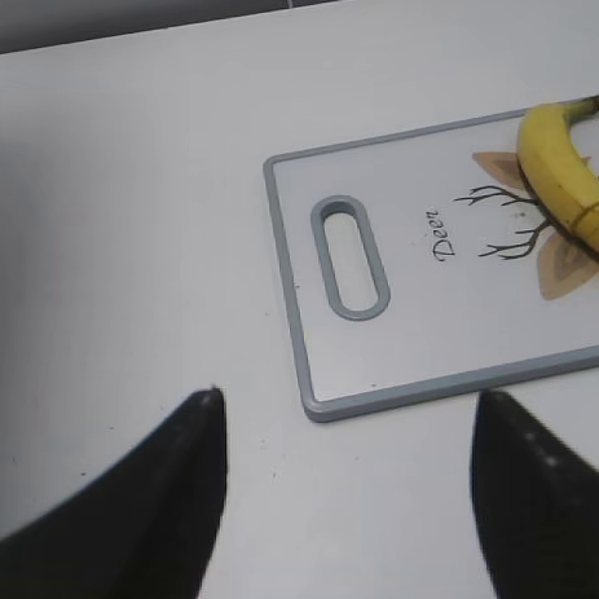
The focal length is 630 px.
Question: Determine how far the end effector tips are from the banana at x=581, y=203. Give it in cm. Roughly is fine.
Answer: about 32 centimetres

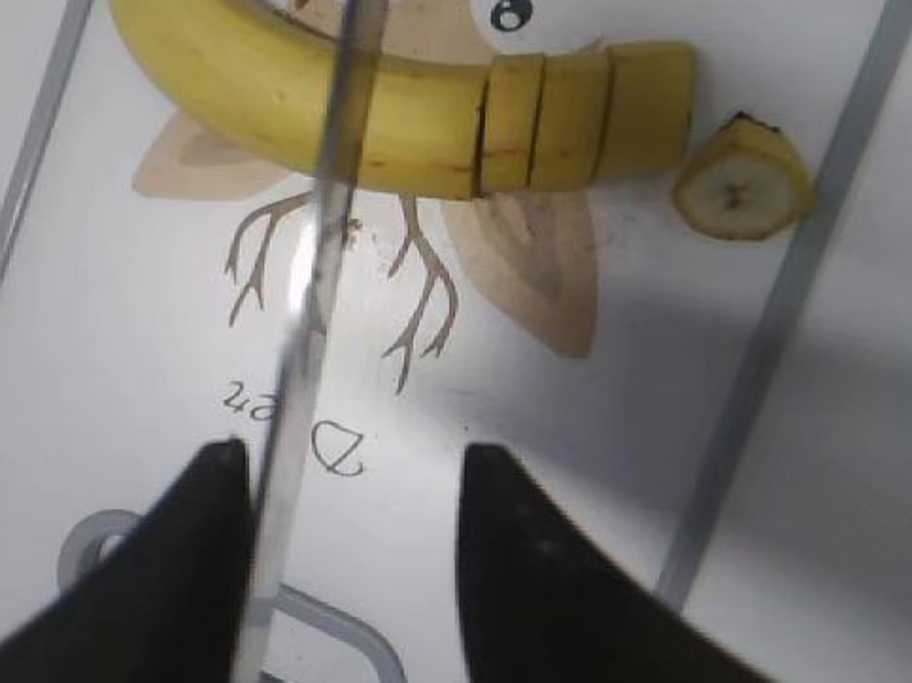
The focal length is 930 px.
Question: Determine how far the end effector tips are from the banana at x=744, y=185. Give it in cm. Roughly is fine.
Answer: about 15 centimetres

